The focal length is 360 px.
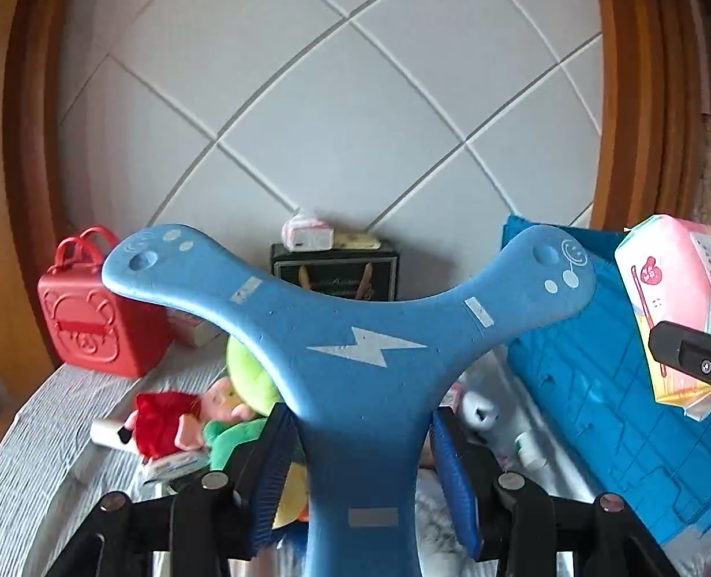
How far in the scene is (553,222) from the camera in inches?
36.86

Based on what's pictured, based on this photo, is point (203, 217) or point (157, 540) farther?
point (203, 217)

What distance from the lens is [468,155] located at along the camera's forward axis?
2.725 feet

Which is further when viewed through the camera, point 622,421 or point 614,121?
point 614,121

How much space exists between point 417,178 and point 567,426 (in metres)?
0.65

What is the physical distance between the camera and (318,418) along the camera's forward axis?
0.350 feet

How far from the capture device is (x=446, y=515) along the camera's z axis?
29.6cm

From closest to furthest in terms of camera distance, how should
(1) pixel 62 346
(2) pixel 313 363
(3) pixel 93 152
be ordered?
1. (2) pixel 313 363
2. (1) pixel 62 346
3. (3) pixel 93 152

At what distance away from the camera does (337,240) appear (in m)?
0.79

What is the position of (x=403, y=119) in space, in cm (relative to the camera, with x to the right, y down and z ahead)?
(11.1, -40.7, 77.5)

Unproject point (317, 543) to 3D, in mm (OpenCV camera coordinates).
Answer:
(-11, 73, 82)

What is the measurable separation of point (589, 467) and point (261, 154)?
882 mm

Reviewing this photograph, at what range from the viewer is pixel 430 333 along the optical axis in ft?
0.43

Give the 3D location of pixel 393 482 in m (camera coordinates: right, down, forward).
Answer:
(0.012, 0.059, 0.096)

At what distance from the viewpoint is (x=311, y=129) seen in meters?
0.76

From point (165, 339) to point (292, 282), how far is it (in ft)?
0.98

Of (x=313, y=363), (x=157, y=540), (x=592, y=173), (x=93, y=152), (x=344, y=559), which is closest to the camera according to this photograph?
(x=157, y=540)

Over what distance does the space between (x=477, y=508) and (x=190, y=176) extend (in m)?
0.86

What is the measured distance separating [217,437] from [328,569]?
375 mm

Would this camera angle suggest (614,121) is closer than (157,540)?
No

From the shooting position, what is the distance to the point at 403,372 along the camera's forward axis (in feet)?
0.39

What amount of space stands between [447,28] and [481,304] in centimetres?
87.6

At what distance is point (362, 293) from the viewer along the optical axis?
0.78 metres
